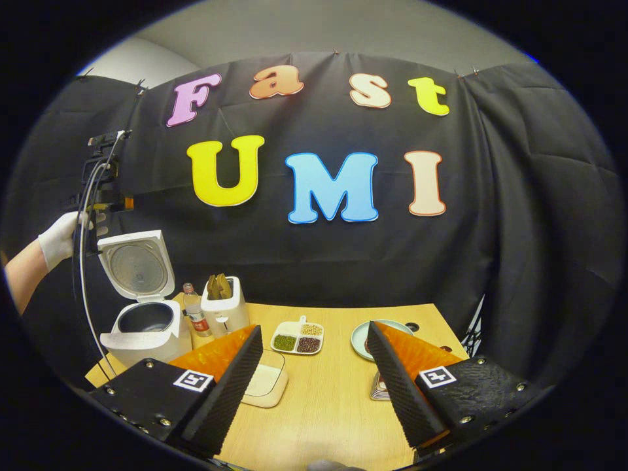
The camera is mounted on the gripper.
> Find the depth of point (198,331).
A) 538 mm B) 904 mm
A
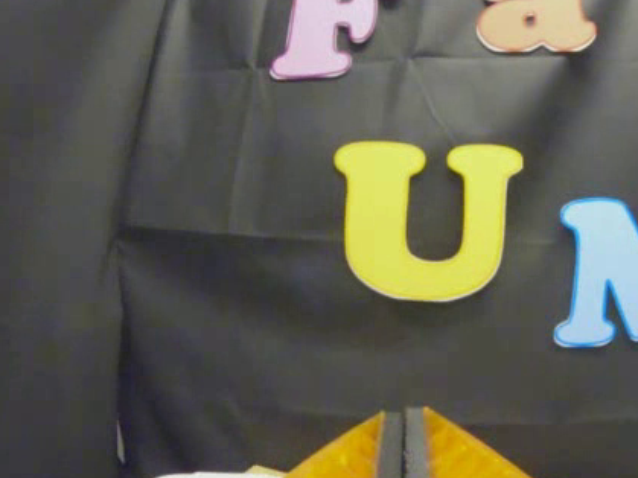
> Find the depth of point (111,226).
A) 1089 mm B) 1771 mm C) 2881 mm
A
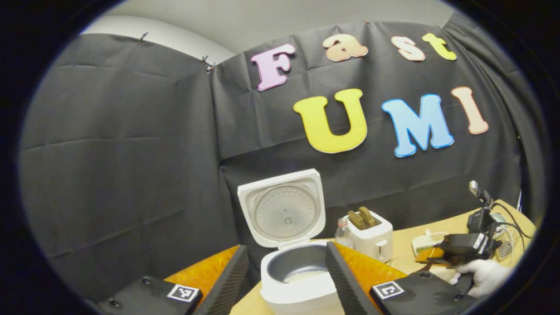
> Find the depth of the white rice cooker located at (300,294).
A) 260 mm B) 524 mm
A
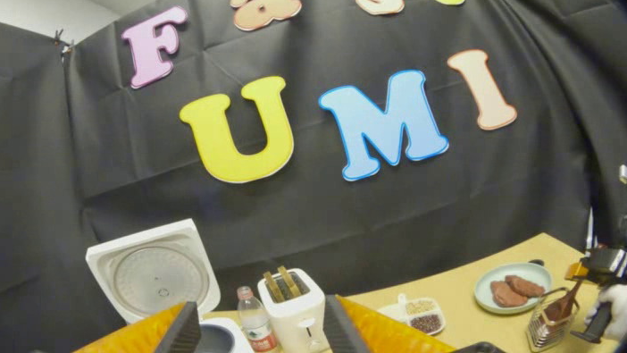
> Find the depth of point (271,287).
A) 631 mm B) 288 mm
A
